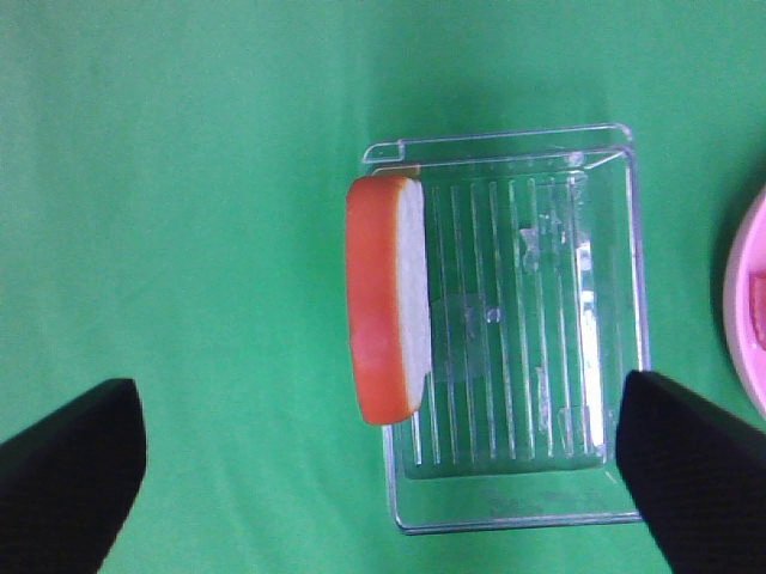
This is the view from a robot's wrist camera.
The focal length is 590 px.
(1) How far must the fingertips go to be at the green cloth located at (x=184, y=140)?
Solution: I'd put it at 0.26 m.
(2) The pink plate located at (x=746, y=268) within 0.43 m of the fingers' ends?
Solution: yes
